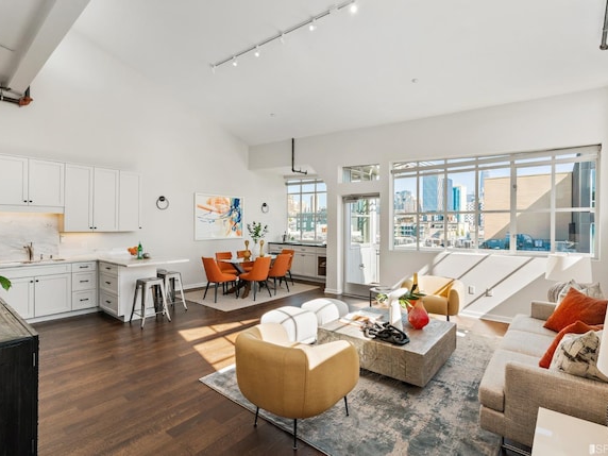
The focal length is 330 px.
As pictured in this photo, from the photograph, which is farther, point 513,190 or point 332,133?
point 332,133

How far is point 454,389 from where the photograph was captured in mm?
2878

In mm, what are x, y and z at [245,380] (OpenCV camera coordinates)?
(-405, 1048, 2269)

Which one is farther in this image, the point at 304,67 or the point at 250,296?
the point at 250,296

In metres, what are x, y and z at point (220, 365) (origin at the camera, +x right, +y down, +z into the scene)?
(-0.86, 1.42, 3.42)

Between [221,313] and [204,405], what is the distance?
8.84 ft

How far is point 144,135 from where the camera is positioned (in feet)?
21.1

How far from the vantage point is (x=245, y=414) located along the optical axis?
2.56 metres

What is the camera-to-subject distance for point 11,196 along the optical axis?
15.7ft

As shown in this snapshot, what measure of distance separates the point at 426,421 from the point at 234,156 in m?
7.02

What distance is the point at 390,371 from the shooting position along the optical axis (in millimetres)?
2964

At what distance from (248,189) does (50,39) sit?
5.21 metres

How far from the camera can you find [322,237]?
356 inches

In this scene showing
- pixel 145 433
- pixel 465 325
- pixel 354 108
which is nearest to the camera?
pixel 145 433

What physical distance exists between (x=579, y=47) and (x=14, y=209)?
7.59 m

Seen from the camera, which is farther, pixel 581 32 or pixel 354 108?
pixel 354 108

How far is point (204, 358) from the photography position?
358 centimetres

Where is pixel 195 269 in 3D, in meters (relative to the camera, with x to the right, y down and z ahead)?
(-2.41, 0.92, 7.30)

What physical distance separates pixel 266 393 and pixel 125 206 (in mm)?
5005

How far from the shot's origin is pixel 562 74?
4.07m

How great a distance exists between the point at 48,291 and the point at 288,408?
456 centimetres

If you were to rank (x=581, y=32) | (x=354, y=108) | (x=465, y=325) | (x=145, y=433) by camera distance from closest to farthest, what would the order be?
(x=145, y=433)
(x=581, y=32)
(x=465, y=325)
(x=354, y=108)

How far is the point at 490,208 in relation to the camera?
518 cm
